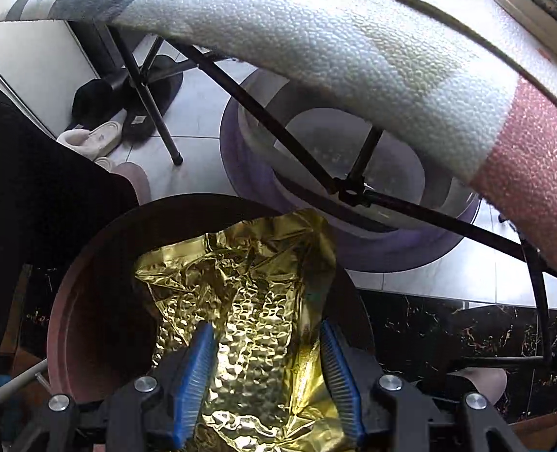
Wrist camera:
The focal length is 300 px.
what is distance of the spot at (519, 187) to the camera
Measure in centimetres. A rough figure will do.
7 cm
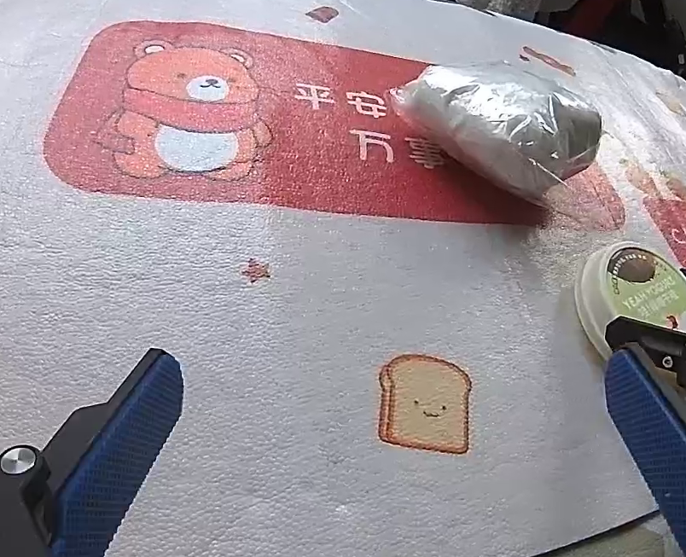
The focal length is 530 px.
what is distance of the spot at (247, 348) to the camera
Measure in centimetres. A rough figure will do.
21 cm
